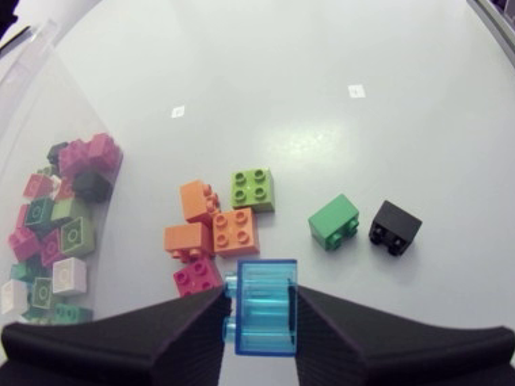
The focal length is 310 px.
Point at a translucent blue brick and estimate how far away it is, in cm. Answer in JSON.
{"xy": [260, 299], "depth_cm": 9.6}
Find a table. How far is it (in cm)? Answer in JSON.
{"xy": [447, 125], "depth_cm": 24.6}
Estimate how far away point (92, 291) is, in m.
0.260
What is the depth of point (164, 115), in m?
0.333
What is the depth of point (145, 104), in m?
0.351
